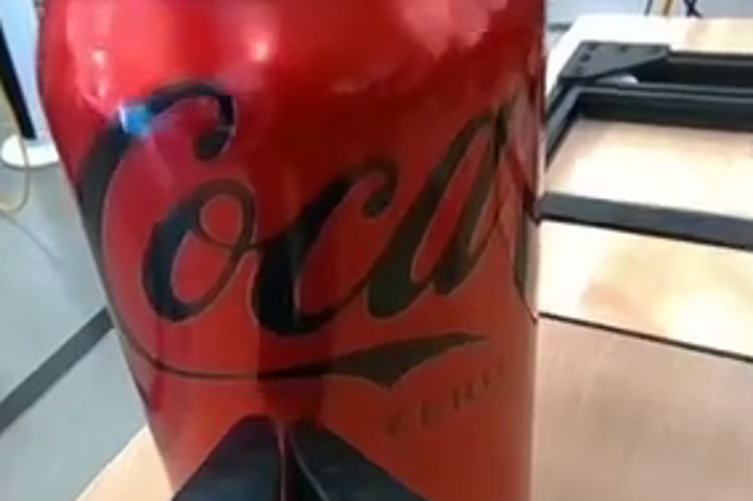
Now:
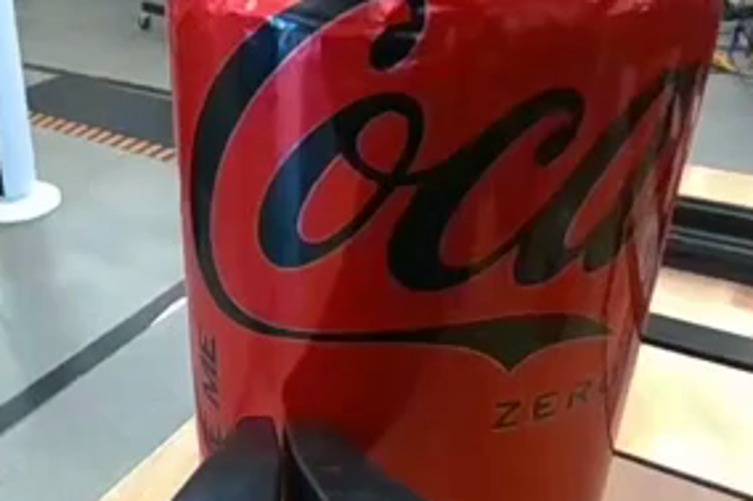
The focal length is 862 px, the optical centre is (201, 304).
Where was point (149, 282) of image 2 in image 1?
hidden
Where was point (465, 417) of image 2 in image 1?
moved
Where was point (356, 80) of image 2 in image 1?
moved
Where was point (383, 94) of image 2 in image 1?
moved
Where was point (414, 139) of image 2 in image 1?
moved
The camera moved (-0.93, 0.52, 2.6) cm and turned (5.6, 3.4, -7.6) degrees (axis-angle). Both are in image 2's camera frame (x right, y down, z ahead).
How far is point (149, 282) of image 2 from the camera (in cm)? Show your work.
In image 1: hidden, so can't triangulate
Depth by eye ≈ 222.8 cm
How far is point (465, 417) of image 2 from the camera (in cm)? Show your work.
In image 1: it moved, so can't triangulate
Depth by eye ≈ 10.8 cm
